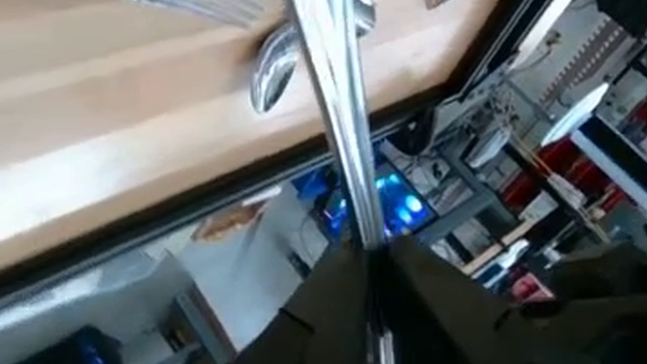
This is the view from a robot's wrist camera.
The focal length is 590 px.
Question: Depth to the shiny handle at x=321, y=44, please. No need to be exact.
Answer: Approx. 8cm

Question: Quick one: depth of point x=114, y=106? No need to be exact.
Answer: Approx. 32cm

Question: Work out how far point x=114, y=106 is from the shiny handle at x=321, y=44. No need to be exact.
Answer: Approx. 26cm

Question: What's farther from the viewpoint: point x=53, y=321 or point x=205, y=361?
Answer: Point x=205, y=361

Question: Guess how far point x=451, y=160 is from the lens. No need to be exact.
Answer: Approx. 437cm

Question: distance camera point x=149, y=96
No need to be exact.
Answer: Approx. 33cm

